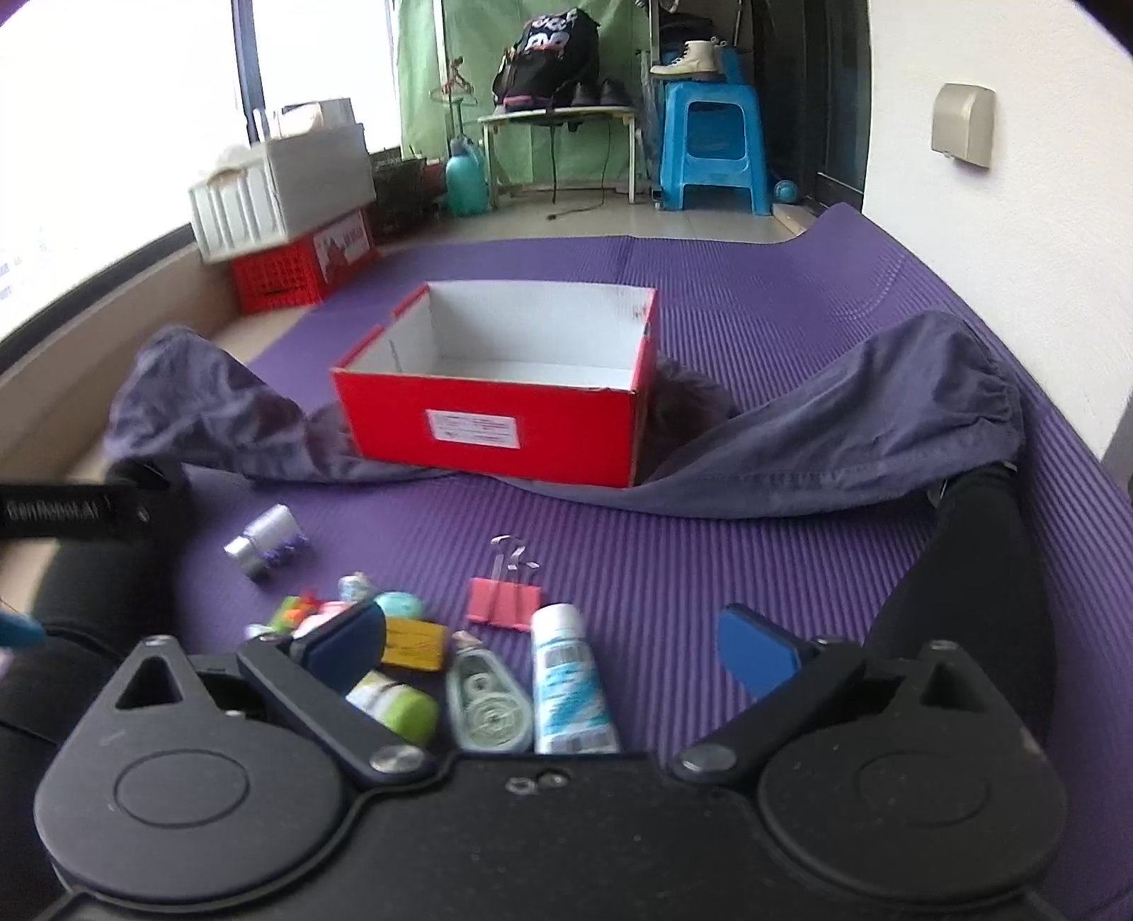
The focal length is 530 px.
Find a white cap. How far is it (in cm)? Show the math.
Position in the image: (556, 621)
Opposite edges: (531, 626), (582, 619)
Span in pixels = √((582 − 531)² + (626 − 619)²) = 51 px
True span ≈ 3.5 cm
Distance from the camera = focal length × true span / span in pixels = 530 × 3.5 / 51 = 36.4 cm
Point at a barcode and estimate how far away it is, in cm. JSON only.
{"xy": [595, 739], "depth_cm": 28.7}
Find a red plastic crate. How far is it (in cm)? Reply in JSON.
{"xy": [297, 273], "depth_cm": 98.9}
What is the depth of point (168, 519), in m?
0.49
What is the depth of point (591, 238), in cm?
115.5
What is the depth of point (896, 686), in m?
0.07
